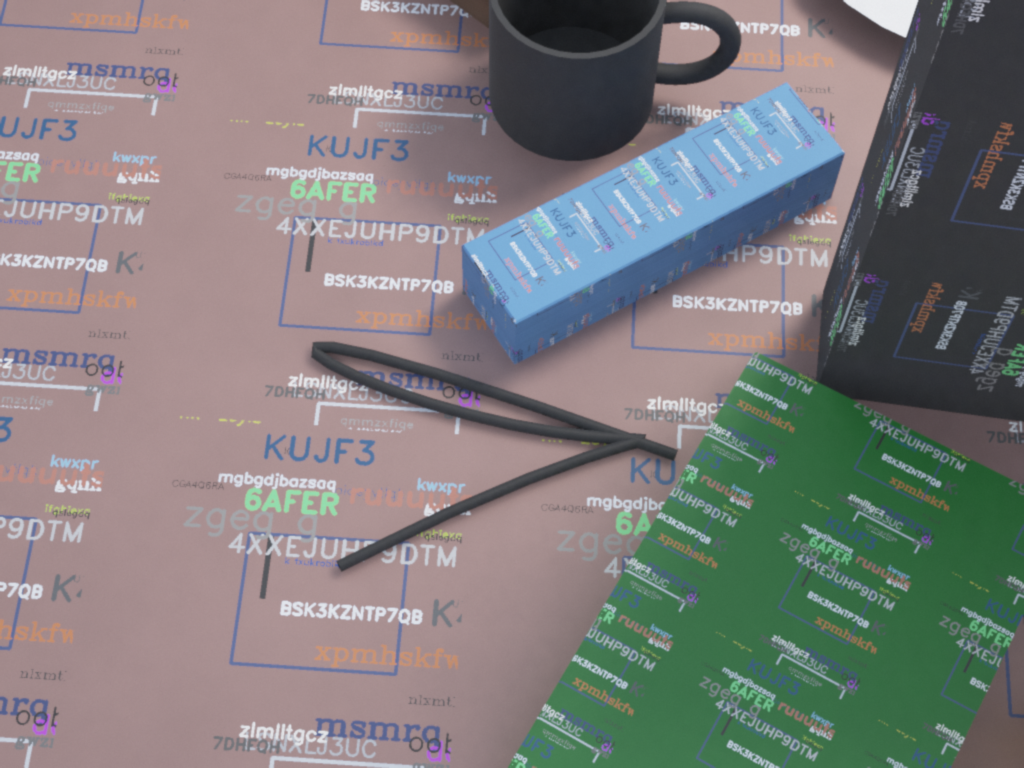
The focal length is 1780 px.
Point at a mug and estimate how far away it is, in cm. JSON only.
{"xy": [593, 85], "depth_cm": 78.7}
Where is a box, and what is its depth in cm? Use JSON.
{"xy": [649, 221], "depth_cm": 77.7}
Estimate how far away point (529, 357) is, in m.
0.789
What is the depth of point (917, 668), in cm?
69.2
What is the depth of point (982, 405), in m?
0.768
